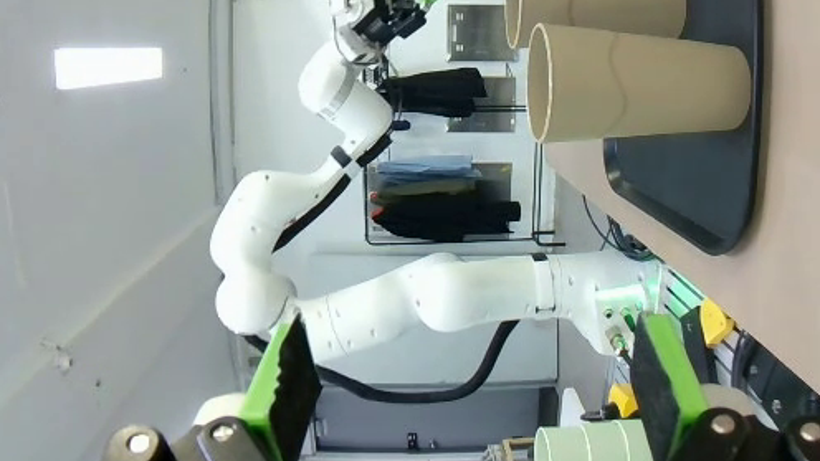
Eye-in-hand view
> For a 3 cm opening, is the cup at [597, 83] narrow enough?
no
> Could you work out the distance between the cup at [597, 83] and the black tray at [693, 182]? Give it in cm.
~18.0 cm
